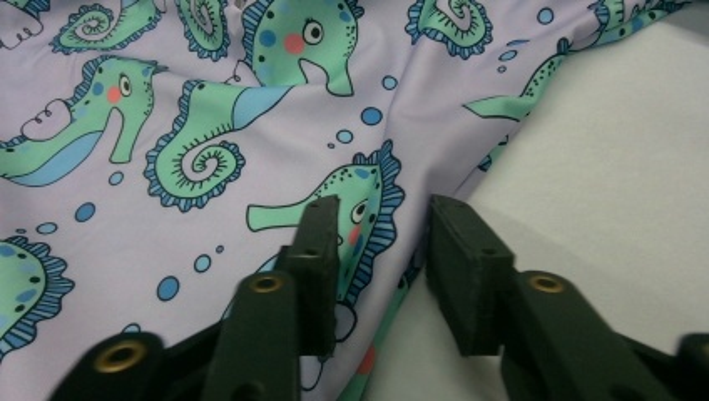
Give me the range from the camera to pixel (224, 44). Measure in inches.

6.0 inches

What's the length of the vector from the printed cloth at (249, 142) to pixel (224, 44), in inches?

2.3 inches

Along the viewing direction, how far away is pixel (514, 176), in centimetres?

11.2 centimetres

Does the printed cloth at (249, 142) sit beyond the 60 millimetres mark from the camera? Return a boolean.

true

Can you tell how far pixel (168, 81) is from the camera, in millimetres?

147 millimetres

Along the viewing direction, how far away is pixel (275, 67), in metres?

0.147 metres

